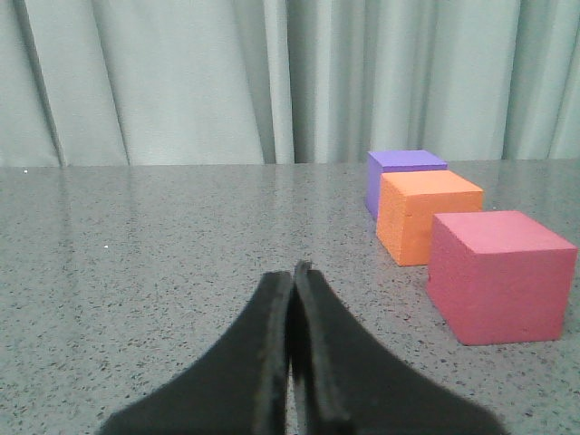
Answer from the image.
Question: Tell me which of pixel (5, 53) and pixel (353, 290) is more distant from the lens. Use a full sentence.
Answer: Given pixel (5, 53) and pixel (353, 290), the farther one from the lens is pixel (5, 53).

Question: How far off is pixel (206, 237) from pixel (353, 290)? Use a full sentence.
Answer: Pixel (353, 290) and pixel (206, 237) are 0.15 m apart.

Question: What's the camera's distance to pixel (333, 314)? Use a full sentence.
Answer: The depth of pixel (333, 314) is 0.09 m.

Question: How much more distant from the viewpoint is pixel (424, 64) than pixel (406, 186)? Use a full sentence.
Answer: Along the viewing axis, pixel (424, 64) lies beyond pixel (406, 186) by 0.31 m.

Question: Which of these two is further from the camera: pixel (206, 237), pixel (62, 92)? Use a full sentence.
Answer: As for pixel (206, 237) and pixel (62, 92), the farther away is pixel (62, 92).

